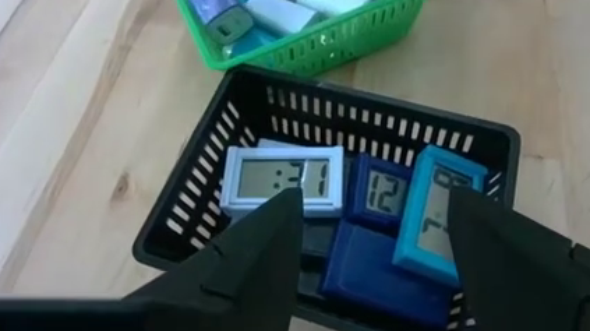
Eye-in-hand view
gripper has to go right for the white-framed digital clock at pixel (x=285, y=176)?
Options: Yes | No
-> No
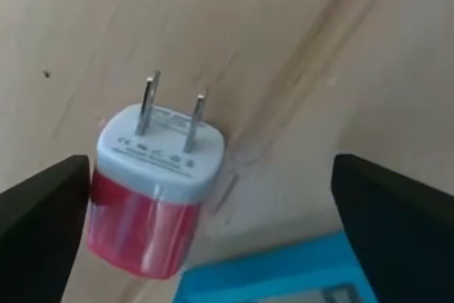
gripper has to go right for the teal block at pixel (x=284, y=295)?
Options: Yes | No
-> Yes
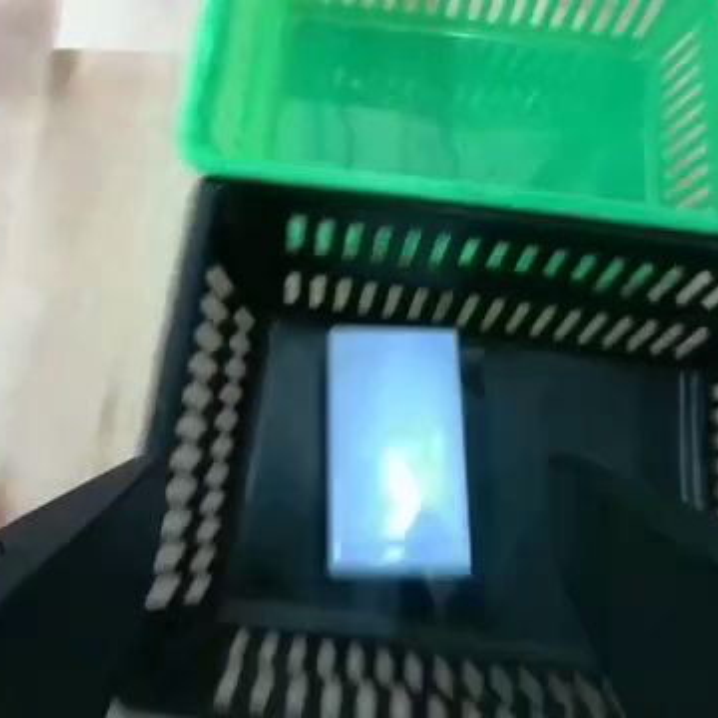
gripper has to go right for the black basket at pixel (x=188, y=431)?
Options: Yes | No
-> No
